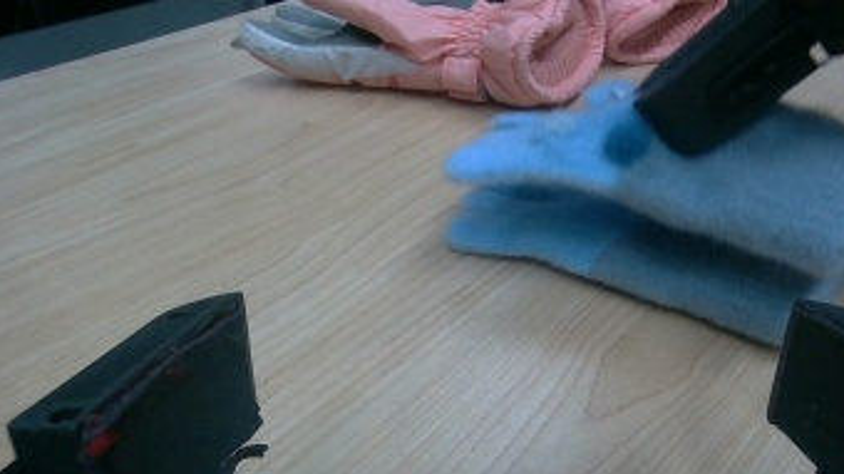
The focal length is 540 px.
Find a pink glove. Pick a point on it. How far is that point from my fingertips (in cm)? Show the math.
Where the fingertips would meet: at (510, 329), depth ≈ 11.2 cm
Pink glove: at (510, 53), depth ≈ 24.8 cm
Forward = object depth − fingertip depth = 24.8 − 11.2 = 13.6 cm
Right of the fingertips ≈ 1.3 cm
Down from the fingertips ≈ -11.9 cm
Distance = √(forward² + right² + down²) = √(13.6² + 1.3² + (-11.9)²) = 18.1 cm
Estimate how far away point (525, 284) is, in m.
0.18
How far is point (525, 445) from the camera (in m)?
0.14
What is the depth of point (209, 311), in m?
0.08
